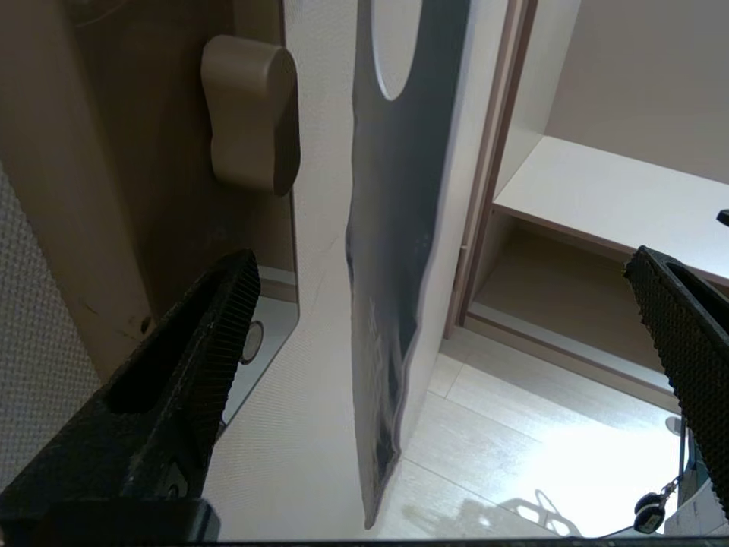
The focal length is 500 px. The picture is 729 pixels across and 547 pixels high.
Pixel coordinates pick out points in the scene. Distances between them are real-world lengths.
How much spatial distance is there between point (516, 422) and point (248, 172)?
1162mm

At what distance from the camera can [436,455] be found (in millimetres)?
1079

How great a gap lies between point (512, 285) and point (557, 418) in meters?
0.398

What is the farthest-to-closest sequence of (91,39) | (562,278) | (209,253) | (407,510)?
(562,278) > (407,510) > (209,253) > (91,39)

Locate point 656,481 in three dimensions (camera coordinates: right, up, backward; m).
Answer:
(0.654, -0.467, -1.069)

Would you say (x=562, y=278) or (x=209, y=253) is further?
(x=562, y=278)

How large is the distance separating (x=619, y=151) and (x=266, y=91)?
1.432 meters

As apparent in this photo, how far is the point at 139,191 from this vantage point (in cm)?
10.5

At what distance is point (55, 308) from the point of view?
11.8cm

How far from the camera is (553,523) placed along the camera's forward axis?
989 mm

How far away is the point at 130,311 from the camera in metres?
0.118

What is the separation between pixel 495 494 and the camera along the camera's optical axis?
102.8cm

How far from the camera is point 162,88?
0.104 metres

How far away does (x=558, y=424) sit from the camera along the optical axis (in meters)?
1.157

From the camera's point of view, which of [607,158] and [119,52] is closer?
[119,52]

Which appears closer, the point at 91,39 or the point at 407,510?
the point at 91,39

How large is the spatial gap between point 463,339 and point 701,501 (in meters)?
0.869

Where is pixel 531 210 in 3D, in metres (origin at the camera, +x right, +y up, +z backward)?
(0.366, 0.140, -1.084)

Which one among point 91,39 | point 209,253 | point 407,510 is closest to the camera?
point 91,39

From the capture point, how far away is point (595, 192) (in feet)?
3.843

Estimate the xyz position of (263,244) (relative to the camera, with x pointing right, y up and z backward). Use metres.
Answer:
(-0.031, 0.009, -0.158)

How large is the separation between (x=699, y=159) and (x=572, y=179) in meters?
0.359

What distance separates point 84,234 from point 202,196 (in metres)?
0.028
